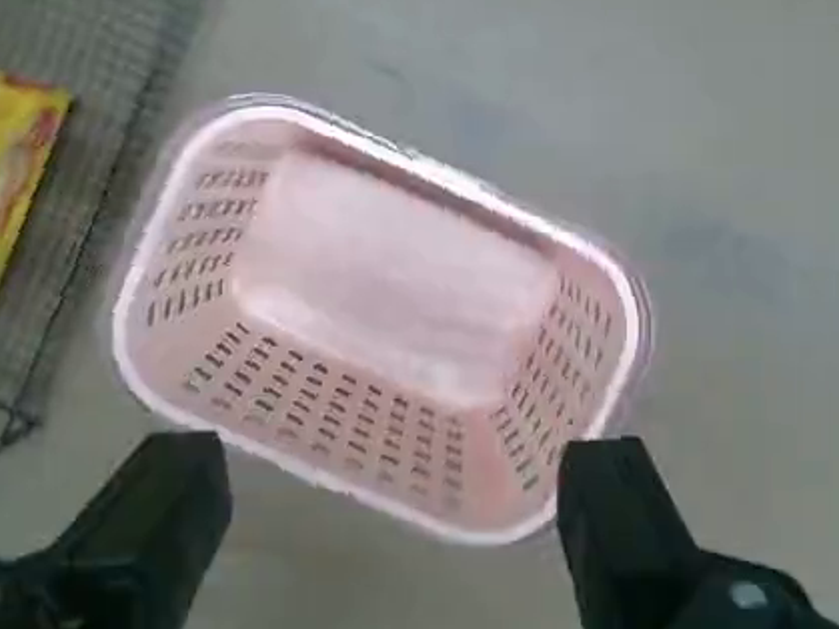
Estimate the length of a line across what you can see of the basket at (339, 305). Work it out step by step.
Actual size ≈ 20.0 cm
Edges: (306, 480), (443, 166)
Size in the image = √((443 − 306)² + (480 − 166)²) = 343 px
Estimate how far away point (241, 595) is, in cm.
62.5
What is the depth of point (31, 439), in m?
0.615
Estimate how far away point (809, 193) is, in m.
0.609
